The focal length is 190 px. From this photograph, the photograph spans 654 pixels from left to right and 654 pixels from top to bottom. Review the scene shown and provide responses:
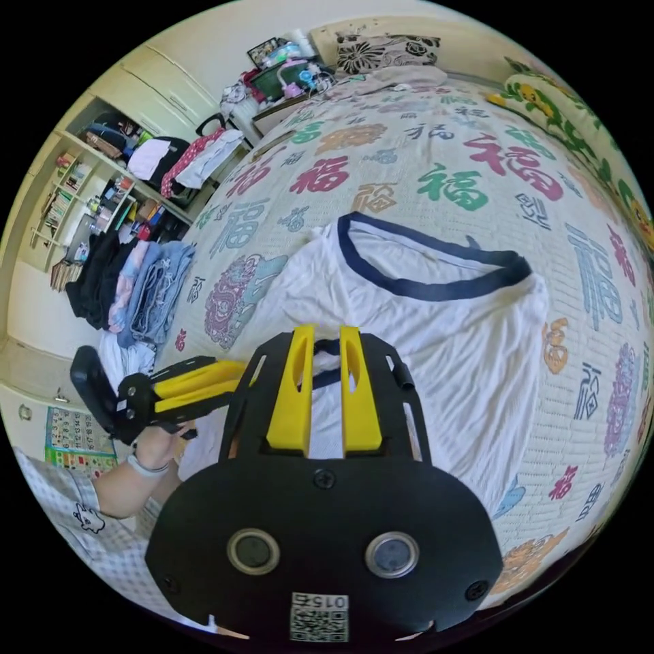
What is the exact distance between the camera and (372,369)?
0.086 metres

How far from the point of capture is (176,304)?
1.211 feet

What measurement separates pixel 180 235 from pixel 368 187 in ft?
6.580

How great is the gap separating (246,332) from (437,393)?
0.238 metres

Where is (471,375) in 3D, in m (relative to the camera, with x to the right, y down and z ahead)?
(0.125, 0.037, 0.138)

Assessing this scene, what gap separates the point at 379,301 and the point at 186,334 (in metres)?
0.358

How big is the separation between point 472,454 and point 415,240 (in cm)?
22.2

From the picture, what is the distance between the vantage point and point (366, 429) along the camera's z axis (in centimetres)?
6.2

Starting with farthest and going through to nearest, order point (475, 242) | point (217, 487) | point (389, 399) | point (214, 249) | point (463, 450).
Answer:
point (214, 249), point (475, 242), point (463, 450), point (389, 399), point (217, 487)

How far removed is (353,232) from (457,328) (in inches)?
6.41

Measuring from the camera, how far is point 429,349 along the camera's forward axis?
157mm

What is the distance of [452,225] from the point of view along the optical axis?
170mm

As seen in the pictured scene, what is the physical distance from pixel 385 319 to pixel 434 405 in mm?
92

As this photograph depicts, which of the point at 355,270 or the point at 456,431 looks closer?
the point at 456,431

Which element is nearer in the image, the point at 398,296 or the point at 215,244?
the point at 398,296

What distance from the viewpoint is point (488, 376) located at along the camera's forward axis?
0.429ft

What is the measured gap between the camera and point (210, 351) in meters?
0.273

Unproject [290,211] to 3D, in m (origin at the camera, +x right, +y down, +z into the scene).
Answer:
(-0.064, -0.202, 0.279)

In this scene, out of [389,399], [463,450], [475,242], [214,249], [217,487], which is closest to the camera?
[217,487]

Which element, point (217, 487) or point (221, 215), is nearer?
point (217, 487)

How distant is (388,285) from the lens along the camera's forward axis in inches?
7.30

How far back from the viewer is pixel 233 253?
0.313 metres

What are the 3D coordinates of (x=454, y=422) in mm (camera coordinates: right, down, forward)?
(109, 78, 134)
